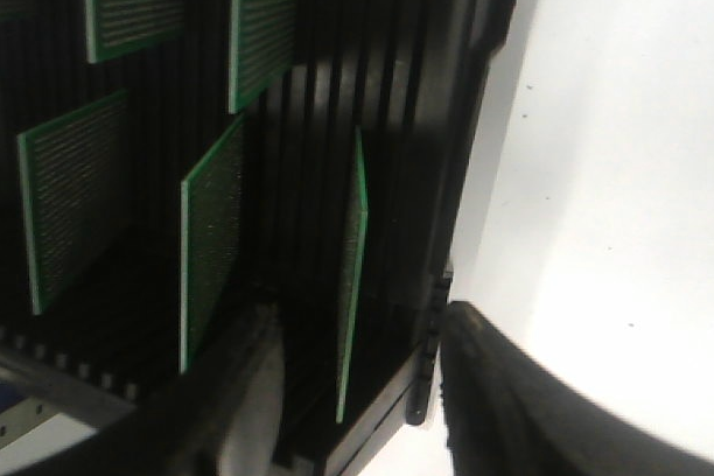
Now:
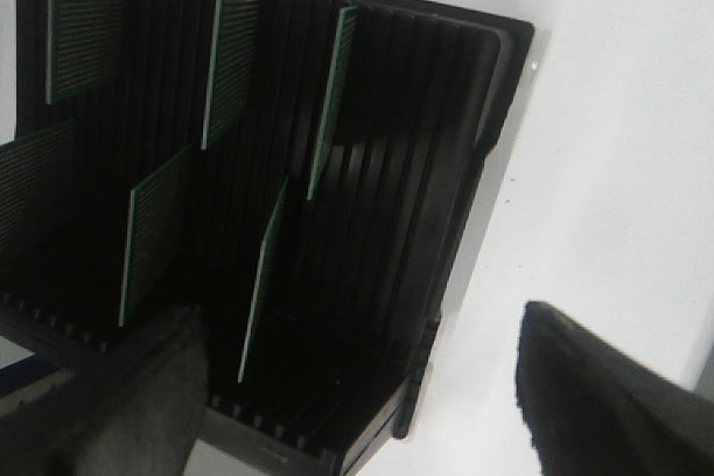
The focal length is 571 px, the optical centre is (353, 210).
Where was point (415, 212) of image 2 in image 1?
[405, 139]
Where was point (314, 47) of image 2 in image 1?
out of view
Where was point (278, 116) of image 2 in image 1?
[221, 35]
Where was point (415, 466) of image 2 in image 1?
[439, 455]
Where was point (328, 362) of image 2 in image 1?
[312, 339]
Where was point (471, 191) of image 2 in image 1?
[476, 104]
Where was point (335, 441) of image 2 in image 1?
[315, 443]
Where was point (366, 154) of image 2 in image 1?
[335, 70]
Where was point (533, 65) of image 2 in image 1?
out of view
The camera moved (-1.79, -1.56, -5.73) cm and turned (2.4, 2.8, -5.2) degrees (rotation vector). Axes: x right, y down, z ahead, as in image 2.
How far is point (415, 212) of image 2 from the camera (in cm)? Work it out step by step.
In image 1: (405, 139)
Lens distortion: small
Corrected for the turn = (405, 139) rotated by (-2.4, -2.8, 5.2) degrees = (382, 167)
Shift in y = 167 - 212 = -45 px
Pixels from centre = 167 - 210 = -43 px
Depth = (focal length * move down - pixels from centre * move ahead) / shift = (571 * (-1.56) - (-43) * (-5.73)) / (-45) = (-890.76 - 246.39) / (-45) = -1137.15 / (-45) = 25.3 cm
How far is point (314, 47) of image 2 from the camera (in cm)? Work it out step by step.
In image 1: out of view, so can't triangulate
Estimated depth ~ 25.5 cm
